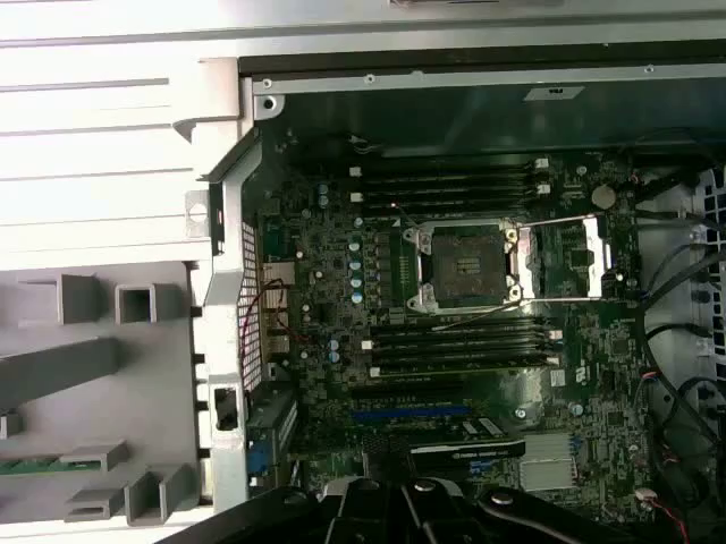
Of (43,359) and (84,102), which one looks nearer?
(43,359)

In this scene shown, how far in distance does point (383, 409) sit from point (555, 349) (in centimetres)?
14.4

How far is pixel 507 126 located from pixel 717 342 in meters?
0.250

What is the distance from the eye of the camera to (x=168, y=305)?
0.358 m

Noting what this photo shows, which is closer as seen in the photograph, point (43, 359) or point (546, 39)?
point (43, 359)

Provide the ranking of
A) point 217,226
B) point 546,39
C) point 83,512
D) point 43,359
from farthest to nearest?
point 546,39, point 83,512, point 43,359, point 217,226

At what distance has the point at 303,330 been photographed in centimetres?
35.8

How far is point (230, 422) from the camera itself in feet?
0.689

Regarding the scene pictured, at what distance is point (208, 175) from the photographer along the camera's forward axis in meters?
0.218

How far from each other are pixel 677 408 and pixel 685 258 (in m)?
0.125

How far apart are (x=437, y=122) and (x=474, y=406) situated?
0.220 m

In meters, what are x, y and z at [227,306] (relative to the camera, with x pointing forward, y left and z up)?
(0.210, 0.062, -0.014)

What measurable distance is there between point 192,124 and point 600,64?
20.1 centimetres

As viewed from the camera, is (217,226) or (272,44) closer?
(217,226)

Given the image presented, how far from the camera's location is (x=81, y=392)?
0.370 metres

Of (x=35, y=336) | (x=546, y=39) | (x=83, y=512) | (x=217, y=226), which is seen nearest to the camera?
(x=217, y=226)

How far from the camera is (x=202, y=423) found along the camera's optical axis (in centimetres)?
37.6

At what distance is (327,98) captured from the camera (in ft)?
0.743

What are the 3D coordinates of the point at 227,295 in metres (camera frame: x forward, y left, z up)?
(0.214, 0.063, -0.009)

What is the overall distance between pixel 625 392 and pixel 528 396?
0.081 m

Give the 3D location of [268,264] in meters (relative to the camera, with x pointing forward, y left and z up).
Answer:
(0.331, 0.068, 0.009)

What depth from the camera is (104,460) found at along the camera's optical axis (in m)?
0.344

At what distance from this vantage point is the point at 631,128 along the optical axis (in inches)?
12.67
